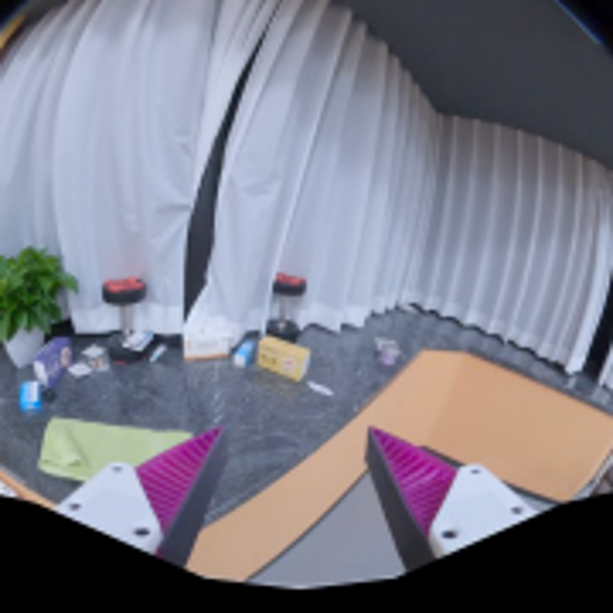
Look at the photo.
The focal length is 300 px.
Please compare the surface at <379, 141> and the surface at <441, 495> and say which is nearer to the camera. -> The surface at <441, 495> is nearer the lens.
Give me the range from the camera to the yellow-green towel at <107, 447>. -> That's 509 mm.
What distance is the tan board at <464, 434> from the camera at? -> Looks like 1696 mm.
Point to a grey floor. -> <243, 400>
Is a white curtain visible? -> yes
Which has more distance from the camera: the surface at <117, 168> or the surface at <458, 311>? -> The surface at <458, 311> is deeper.
